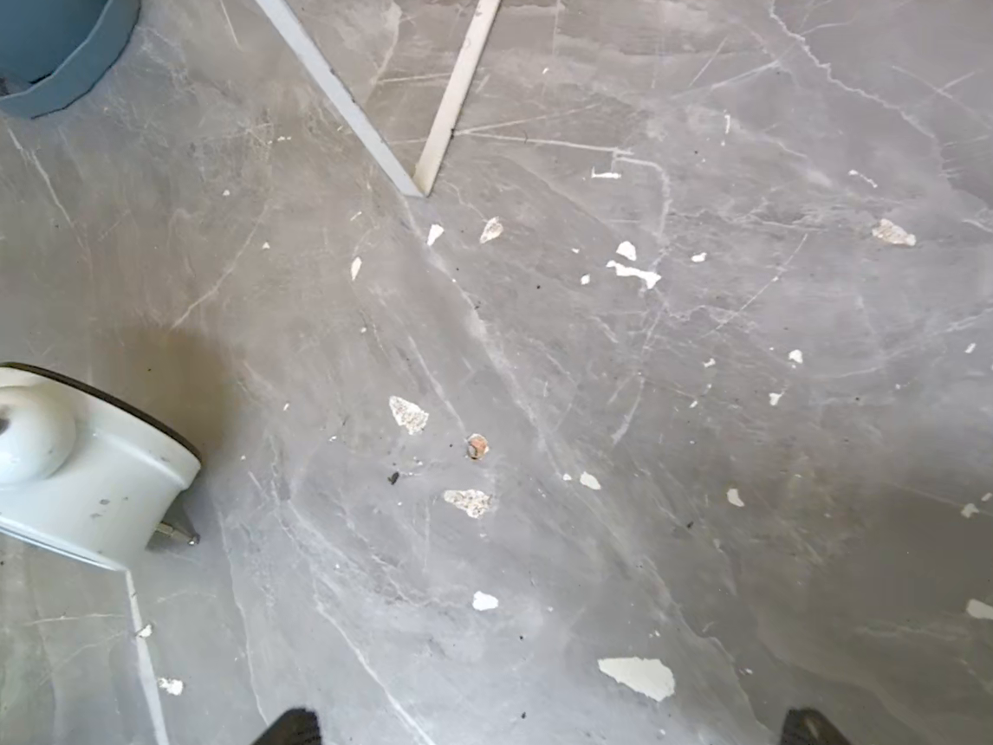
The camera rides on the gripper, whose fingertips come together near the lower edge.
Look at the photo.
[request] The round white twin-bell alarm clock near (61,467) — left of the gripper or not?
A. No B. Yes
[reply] B
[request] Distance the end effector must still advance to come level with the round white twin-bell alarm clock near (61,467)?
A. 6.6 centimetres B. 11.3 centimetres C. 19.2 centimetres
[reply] B
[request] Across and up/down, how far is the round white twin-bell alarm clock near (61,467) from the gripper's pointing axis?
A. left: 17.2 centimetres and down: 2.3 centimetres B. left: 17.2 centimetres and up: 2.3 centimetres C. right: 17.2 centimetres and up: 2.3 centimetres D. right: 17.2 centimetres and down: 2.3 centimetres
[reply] A
